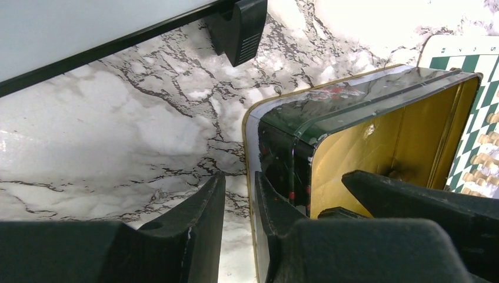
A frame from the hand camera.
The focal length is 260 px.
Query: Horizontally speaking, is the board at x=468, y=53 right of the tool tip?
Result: yep
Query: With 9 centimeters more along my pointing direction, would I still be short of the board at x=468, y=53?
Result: yep
